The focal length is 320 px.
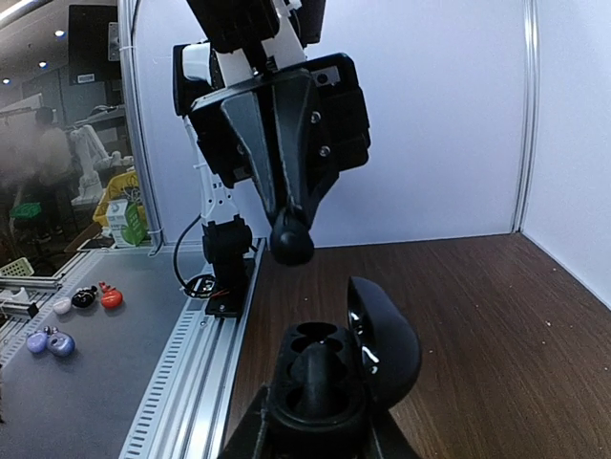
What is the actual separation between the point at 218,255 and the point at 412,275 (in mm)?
384

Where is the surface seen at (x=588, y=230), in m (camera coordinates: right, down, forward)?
(0.619, 0.008, 0.533)

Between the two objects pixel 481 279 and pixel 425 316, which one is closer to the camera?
pixel 425 316

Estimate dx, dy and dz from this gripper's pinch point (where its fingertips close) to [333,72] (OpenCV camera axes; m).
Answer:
(0.011, -0.141, 0.073)

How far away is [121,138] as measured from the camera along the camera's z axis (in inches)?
44.38

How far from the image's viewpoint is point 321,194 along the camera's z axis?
0.16 m

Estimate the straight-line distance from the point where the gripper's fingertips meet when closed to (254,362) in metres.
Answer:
0.39

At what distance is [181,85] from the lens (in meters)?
0.45

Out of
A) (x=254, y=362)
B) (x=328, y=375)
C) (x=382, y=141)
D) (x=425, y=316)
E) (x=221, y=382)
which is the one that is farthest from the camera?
(x=382, y=141)

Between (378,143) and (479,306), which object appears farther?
(378,143)

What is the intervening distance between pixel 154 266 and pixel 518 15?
1131 millimetres

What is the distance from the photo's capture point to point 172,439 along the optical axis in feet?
1.03

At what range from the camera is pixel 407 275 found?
63.5 cm

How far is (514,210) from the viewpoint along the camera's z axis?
814 millimetres

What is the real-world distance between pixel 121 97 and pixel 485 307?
1.00 meters

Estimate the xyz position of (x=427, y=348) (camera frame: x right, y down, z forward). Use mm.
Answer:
(178, 183, 446)

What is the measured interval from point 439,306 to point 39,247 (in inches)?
137.46

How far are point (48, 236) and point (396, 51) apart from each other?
11.563ft

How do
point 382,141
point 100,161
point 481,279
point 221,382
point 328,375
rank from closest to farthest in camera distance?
point 328,375
point 221,382
point 481,279
point 382,141
point 100,161

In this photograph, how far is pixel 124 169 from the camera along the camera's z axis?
1.18 m

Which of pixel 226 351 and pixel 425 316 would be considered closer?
pixel 226 351

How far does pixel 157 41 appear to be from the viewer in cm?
61.6

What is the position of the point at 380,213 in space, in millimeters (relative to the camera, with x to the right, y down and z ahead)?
(178, -35, 806)

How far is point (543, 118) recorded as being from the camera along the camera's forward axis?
0.66 metres

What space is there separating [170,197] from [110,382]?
1.640 feet

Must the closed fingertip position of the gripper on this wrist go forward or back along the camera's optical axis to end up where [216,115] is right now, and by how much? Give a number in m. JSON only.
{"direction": "forward", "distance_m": 0.068}

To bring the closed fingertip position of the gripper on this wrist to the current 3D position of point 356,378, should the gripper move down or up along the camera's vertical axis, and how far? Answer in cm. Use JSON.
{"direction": "up", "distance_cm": 1.8}
